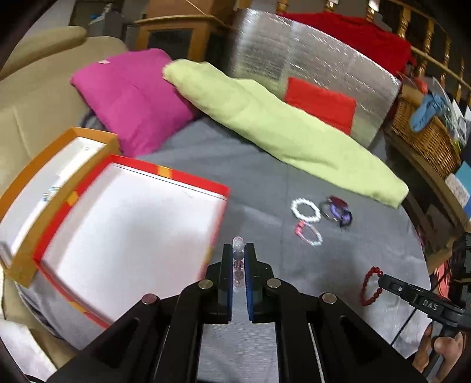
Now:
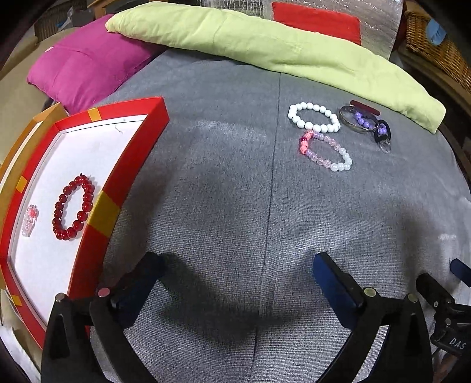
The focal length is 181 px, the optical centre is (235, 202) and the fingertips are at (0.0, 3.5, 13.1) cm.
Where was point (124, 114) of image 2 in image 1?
[195, 185]
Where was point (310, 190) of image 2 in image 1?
[299, 255]
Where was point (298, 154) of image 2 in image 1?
[295, 234]
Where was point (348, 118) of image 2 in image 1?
[326, 210]
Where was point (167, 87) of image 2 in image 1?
[214, 164]
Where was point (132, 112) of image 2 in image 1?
[203, 186]
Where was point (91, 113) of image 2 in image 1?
[161, 169]
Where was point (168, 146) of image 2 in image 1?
[228, 220]
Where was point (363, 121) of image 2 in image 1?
[335, 211]
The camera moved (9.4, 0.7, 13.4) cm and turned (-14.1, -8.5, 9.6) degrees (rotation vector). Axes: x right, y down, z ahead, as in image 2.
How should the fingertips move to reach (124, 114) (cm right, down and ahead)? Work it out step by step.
In image 1: (195, 185)
Lens distortion: too large to triangulate
Estimated depth ≈ 16.9 cm
Right of the camera ≈ -13.3 cm
Down from the camera ≈ -10.5 cm
Offset = (right, down, depth) - fingertips = (-13.3, -10.5, 16.9) - (0.0, 3.5, 13.1) = (-13.3, -14.0, 3.8) cm
If I closed now, would that point be between the fingertips? no
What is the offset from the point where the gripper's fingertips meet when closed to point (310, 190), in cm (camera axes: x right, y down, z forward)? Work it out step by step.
In image 1: (299, 255)
Lens distortion: too large to triangulate
Estimated depth ≈ 13.6 cm
Right of the camera ≈ 6.0 cm
Down from the camera ≈ -0.9 cm
Offset = (right, down, depth) - fingertips = (6.0, -0.9, 13.6) - (0.0, 3.5, 13.1) = (6.0, -4.4, 0.5) cm
If I closed now, would that point be between the fingertips? no
